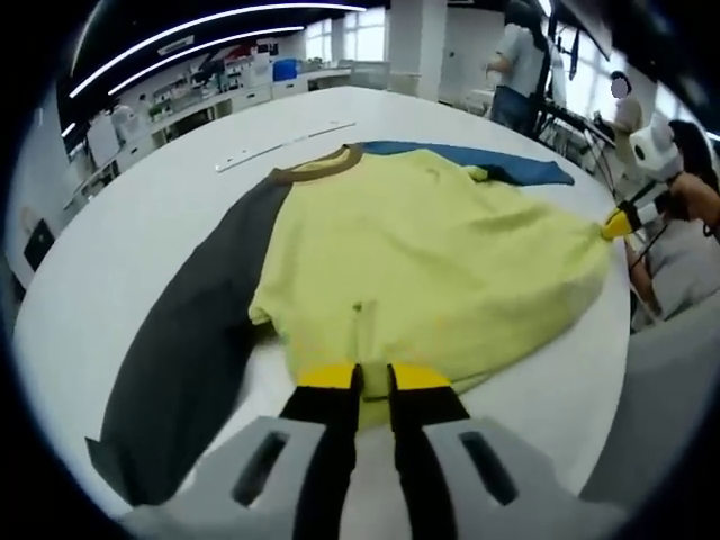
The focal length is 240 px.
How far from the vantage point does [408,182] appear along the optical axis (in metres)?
0.269

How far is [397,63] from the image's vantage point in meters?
3.045

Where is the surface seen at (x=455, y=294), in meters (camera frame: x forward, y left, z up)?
(0.168, -0.063, -0.021)

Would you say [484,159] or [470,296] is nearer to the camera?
[470,296]

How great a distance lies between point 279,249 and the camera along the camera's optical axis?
196mm

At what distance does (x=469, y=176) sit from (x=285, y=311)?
0.897ft

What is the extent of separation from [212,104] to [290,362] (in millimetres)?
2429

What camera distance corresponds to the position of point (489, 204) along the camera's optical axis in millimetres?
249

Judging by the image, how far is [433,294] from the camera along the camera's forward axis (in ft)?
0.552

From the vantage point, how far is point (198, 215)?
23.6 cm

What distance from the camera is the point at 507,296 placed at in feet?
0.530

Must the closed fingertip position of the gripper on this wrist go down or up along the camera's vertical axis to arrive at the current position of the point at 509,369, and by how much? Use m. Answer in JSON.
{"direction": "down", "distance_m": 0.020}

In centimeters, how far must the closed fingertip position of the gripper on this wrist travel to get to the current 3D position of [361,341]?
1.7

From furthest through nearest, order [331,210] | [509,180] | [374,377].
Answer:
[509,180] → [331,210] → [374,377]

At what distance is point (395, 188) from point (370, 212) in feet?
0.178

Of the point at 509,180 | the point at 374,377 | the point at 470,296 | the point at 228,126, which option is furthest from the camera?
the point at 228,126

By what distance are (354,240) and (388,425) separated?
147 millimetres

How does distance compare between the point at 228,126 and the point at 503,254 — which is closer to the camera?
the point at 503,254

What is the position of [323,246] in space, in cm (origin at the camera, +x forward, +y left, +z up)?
(19.8, 4.0, 1.6)

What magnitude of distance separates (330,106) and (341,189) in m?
0.514

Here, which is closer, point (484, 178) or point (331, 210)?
point (331, 210)

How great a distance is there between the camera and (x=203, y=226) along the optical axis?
0.726ft

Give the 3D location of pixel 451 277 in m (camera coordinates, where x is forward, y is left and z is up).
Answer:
(0.179, -0.064, -0.009)

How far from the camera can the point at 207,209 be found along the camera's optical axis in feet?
0.798

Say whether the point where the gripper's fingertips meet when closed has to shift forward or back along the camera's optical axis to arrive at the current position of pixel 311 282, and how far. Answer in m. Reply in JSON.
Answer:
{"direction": "forward", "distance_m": 0.049}

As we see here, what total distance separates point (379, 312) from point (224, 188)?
0.280 metres

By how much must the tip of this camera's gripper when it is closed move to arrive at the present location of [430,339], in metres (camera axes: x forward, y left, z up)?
(0.017, -0.040, 0.004)
